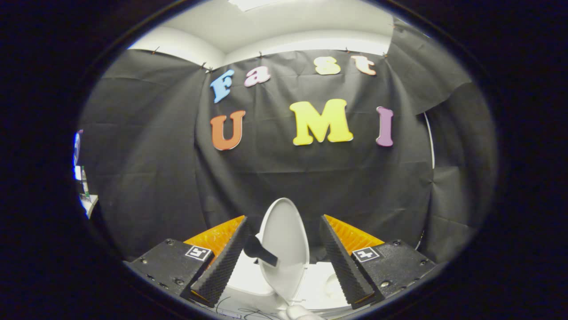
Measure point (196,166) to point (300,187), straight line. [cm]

Between point (196,166) and point (300,187), the distance is 87.8 cm.

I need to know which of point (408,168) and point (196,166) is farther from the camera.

Ranking point (408,168) and point (196,166) by depth, the farther comes out as point (196,166).

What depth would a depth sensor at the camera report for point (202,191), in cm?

The depth of point (202,191) is 105.0 cm.

